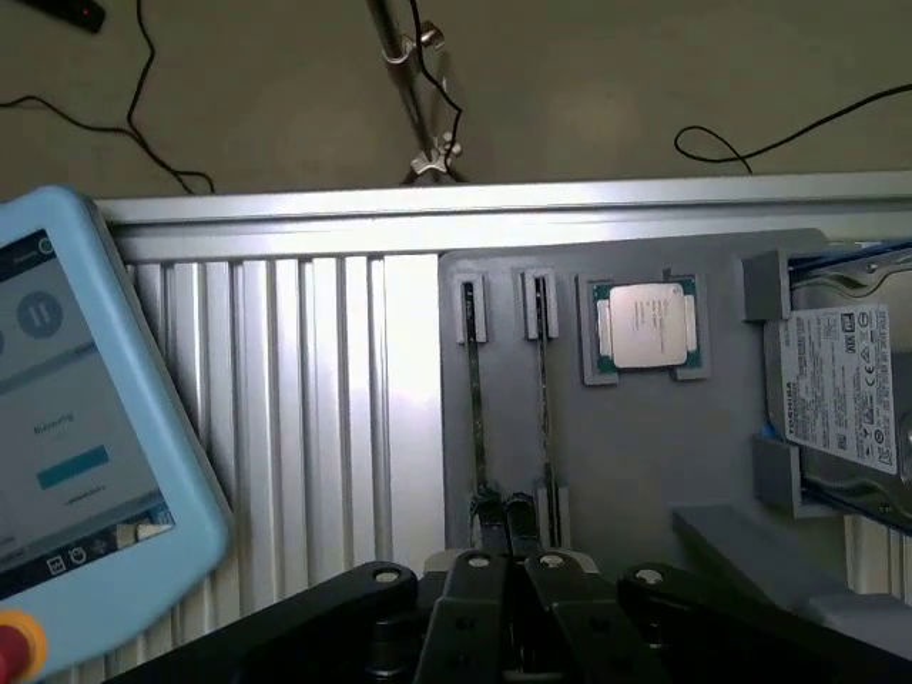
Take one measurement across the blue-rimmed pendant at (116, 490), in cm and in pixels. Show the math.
Actual span ≈ 20.6 cm
Edges: (116, 247), (116, 647)
Apparent span = 647 - 247 = 400 px
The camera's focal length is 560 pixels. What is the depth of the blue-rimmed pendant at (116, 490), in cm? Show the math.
Depth = focal length × actual span / apparent span = 560 × 20.6 / 400 = 28.8 cm
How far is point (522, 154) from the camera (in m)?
1.184
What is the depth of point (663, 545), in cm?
29.5
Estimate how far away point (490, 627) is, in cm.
8.2
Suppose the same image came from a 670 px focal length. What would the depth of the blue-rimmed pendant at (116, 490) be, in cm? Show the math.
Depth = focal length × actual span / apparent span = 670 × 20.6 / 400 = 34.5 cm
